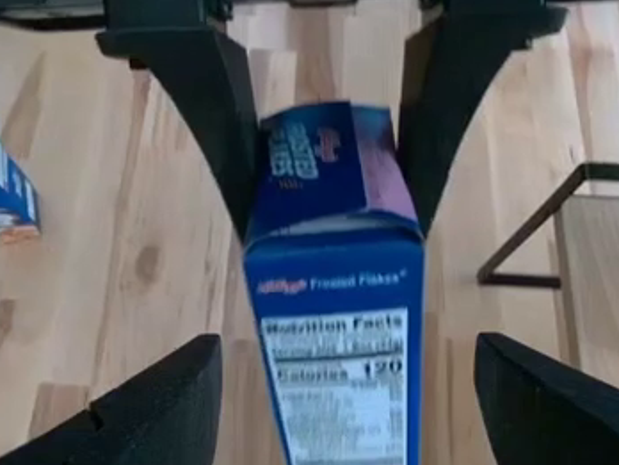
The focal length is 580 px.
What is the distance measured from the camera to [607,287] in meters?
0.32

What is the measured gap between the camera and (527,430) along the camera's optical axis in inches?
3.33

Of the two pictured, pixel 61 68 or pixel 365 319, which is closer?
pixel 365 319

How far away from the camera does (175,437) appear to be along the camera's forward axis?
7.7cm

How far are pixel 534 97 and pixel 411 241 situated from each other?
47.9 centimetres

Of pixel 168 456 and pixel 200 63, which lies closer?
pixel 168 456

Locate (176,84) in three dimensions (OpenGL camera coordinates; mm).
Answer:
(-32, 36, -142)

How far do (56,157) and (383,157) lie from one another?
0.42 meters

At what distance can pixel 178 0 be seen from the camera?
133 millimetres

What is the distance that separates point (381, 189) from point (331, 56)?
44.8 centimetres

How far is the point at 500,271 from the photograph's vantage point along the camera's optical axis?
18.85 inches

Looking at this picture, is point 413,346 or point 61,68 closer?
point 413,346

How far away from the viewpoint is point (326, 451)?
17.2cm

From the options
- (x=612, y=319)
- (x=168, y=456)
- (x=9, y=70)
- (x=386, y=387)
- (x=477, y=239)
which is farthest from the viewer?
(x=9, y=70)

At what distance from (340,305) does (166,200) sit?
14.79 inches

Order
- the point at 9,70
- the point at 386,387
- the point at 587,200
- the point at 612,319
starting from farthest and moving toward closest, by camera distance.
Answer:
the point at 9,70
the point at 587,200
the point at 612,319
the point at 386,387

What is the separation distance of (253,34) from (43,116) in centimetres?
20.9

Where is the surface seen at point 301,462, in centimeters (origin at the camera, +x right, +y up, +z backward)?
(-0.2, -7.1, -17.5)

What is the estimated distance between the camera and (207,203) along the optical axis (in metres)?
0.49

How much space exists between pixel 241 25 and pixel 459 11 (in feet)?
1.55

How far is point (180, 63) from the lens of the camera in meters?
0.14

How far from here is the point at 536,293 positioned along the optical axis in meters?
0.47

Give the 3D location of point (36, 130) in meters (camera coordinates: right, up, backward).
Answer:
(-0.242, 0.090, -0.509)
